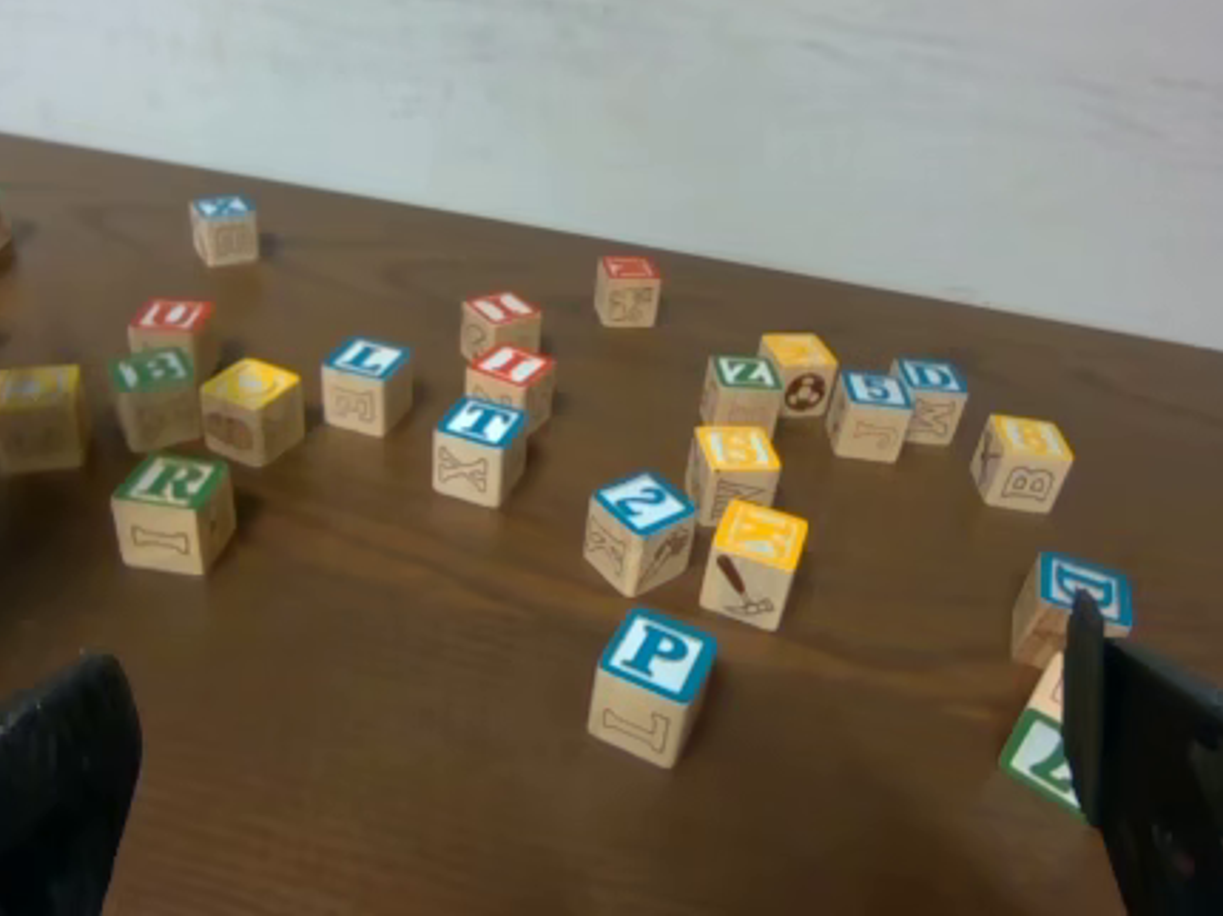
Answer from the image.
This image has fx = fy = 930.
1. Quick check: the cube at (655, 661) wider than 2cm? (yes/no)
Yes
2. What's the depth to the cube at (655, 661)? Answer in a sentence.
The estimated depth of the cube at (655, 661) from the camera is 27.6cm.
